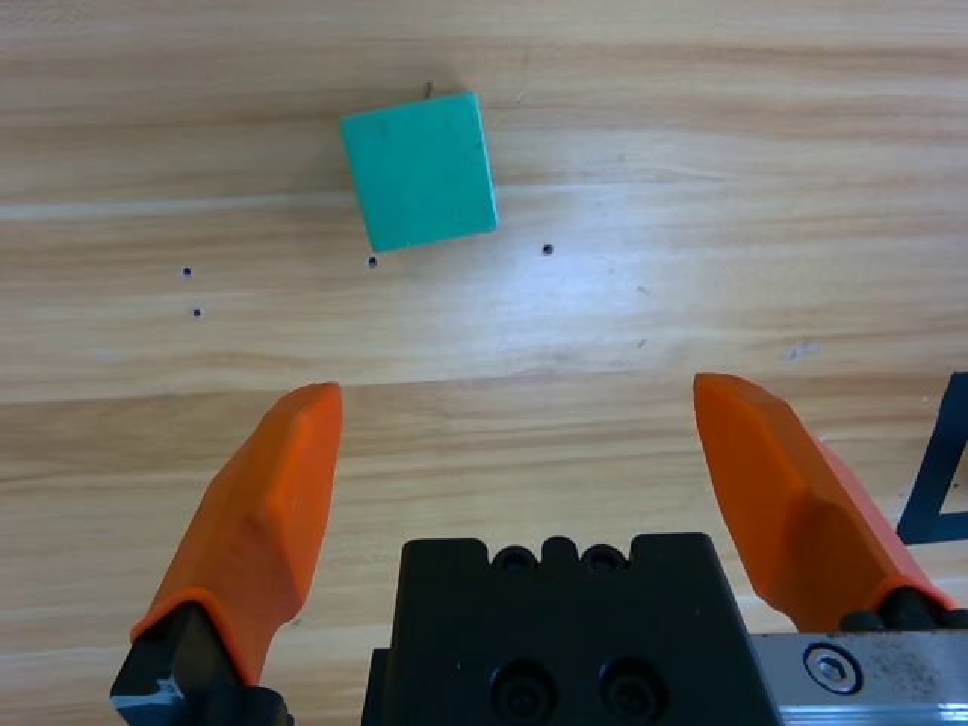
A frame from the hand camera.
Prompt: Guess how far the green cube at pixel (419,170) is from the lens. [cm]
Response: 17.5 centimeters.

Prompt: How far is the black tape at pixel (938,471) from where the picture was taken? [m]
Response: 0.293 meters.

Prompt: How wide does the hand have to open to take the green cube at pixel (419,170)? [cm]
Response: 4.0 centimeters.

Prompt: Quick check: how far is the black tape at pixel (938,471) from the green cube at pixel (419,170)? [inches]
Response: 11.6 inches.

